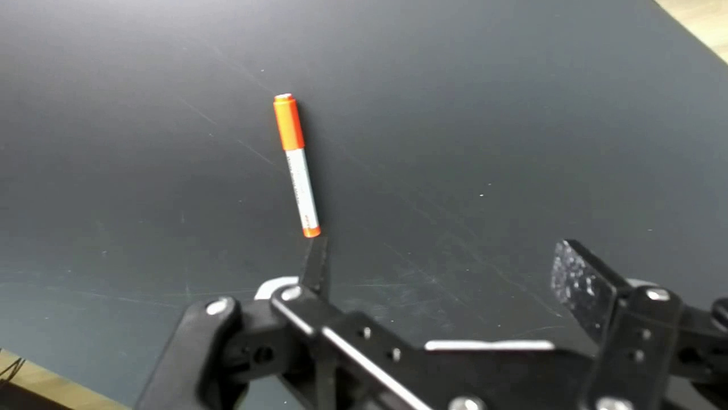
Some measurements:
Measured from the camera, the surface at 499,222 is 17 inches away.
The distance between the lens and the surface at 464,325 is 18 inches.
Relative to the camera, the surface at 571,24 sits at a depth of 14 inches.
